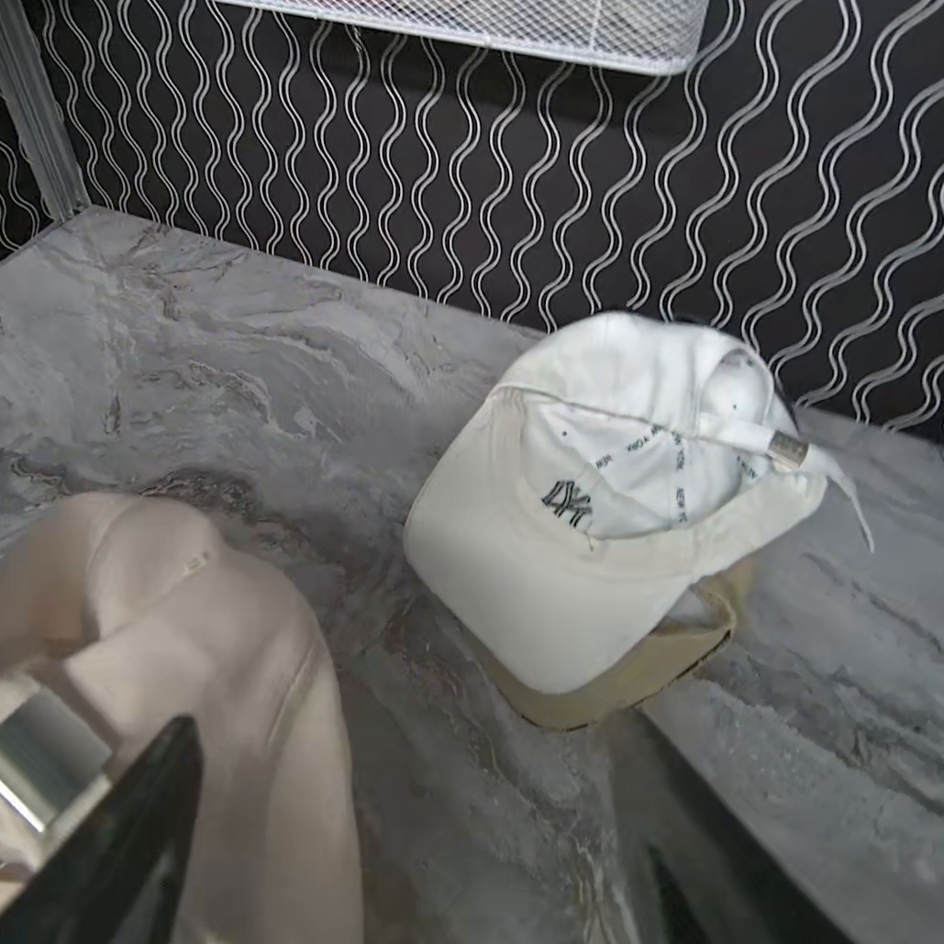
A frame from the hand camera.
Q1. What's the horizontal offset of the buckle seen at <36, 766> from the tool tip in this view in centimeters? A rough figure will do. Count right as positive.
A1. -7

